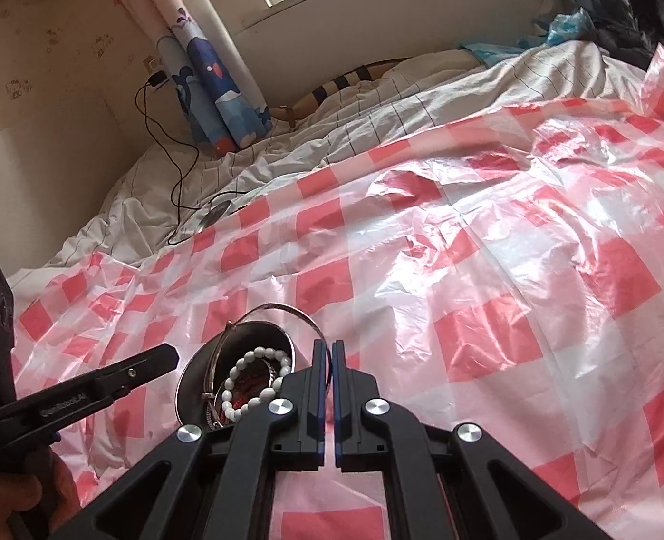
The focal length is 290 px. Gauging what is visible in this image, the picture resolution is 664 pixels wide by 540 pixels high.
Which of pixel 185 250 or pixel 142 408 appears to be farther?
pixel 185 250

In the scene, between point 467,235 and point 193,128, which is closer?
point 467,235

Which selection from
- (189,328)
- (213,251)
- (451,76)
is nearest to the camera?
(189,328)

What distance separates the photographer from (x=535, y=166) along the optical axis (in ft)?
0.893

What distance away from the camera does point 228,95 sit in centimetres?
67.2

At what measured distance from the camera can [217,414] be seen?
18.0 centimetres

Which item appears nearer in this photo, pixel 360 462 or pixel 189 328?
pixel 360 462

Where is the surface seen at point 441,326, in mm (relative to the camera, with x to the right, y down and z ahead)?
(69, 35, 172)

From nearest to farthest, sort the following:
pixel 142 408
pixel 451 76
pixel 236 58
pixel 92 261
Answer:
pixel 142 408 < pixel 92 261 < pixel 451 76 < pixel 236 58

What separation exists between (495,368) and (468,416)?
0.100 feet

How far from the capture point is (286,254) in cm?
32.4

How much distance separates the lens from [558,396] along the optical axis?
10.3 cm

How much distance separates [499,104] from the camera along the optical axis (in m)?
0.402

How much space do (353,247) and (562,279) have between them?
0.195 metres

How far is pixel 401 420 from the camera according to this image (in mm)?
71

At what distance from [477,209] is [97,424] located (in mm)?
488

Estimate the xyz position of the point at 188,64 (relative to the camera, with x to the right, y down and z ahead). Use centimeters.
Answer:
(-39.4, -57.5, 59.1)

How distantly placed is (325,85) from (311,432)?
3.081 ft

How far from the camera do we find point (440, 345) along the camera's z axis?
0.159 m

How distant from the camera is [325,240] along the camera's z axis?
31.5 centimetres

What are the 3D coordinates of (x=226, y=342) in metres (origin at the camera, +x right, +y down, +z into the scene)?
(-0.081, 0.055, 0.209)

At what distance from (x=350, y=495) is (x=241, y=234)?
0.361 metres

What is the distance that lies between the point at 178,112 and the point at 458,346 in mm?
1103
